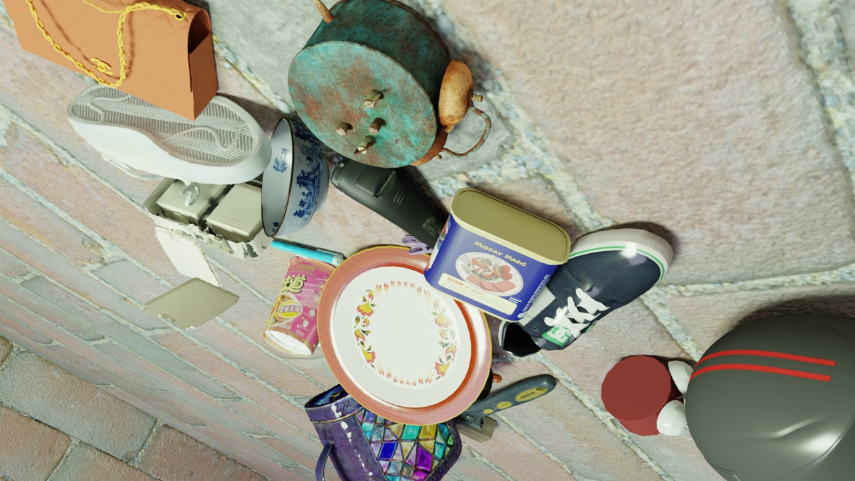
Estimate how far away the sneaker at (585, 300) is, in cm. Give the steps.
Edge pixels: (500, 345), (658, 235)
True size across the view: about 19.1 cm
Apparent size = sqrt((658 - 500)^2 + (345 - 235)^2) = 193 px
Focal length: about 610 px
Depth = focal length * true size / apparent size = 610 * 19.1 / 193 = 60.4 cm
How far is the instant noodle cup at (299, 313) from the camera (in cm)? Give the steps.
Edge pixels: (312, 258), (286, 354)
True size across the view: about 13.2 cm
Apparent size = sqrt((312 - 286)^2 + (354 - 258)^2) = 99 px
Depth = focal length * true size / apparent size = 610 * 13.2 / 99 = 81.3 cm
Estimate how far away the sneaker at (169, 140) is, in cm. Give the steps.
Edge pixels: (72, 126), (269, 144)
True size across the view: about 20.0 cm
Apparent size = sqrt((269 - 72)^2 + (144 - 126)^2) = 198 px
Depth = focal length * true size / apparent size = 610 * 20.0 / 198 = 61.6 cm
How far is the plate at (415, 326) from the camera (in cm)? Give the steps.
Edge pixels: (405, 247), (405, 424)
True size across the view: about 21.5 cm
Apparent size = 424 - 247 = 177 px
Depth = focal length * true size / apparent size = 610 * 21.5 / 177 = 74.1 cm
